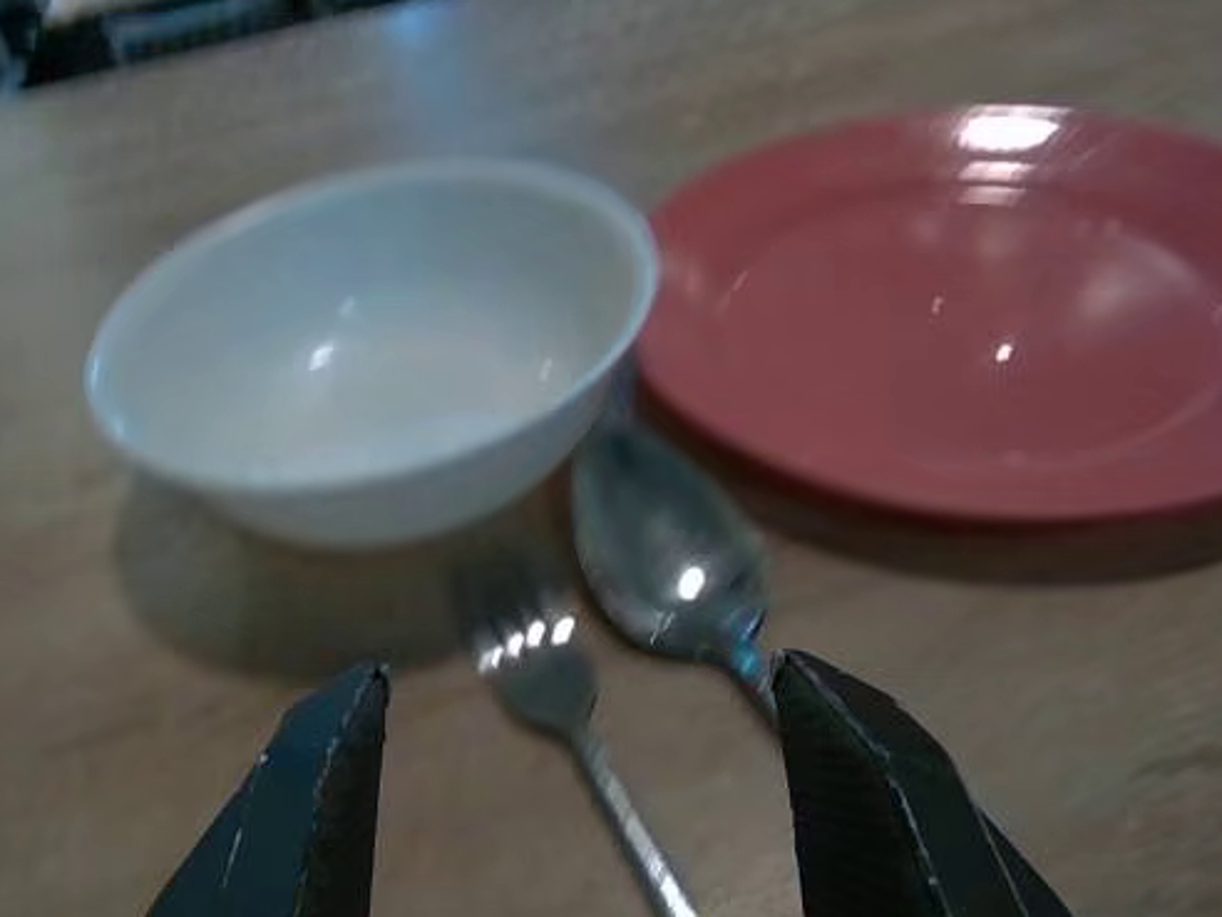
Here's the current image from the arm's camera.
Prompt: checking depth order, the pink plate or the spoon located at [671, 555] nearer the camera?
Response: The spoon is nearer the lens.

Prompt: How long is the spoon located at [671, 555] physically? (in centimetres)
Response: It comes to about 6.8 centimetres.

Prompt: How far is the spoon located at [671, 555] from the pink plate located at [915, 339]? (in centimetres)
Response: 11.9 centimetres

